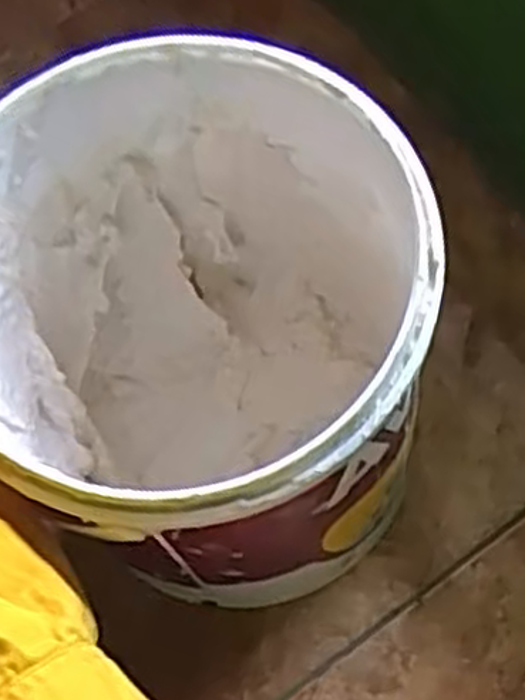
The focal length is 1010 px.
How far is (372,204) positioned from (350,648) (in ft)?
0.69

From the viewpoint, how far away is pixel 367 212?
427 mm

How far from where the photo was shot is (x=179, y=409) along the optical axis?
1.726 feet

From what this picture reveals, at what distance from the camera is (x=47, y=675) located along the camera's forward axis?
29.2 centimetres

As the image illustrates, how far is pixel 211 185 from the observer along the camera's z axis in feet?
1.56

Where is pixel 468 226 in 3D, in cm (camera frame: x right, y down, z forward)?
(11.5, -6.6, 56.3)

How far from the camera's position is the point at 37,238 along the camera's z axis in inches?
17.40

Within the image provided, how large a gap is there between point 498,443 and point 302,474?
22.0cm

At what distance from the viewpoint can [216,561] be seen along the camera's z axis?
1.299 ft

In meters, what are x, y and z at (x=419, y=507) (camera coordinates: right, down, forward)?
(0.080, 0.080, 0.502)

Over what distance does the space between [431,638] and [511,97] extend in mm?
278

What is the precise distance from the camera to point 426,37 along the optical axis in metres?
0.58

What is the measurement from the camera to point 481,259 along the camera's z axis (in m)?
0.55

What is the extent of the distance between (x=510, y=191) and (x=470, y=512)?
187mm

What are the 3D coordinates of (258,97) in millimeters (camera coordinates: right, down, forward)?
(-1, -96, 410)

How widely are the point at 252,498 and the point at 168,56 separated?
0.578 feet

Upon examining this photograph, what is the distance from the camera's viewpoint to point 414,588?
0.48 metres
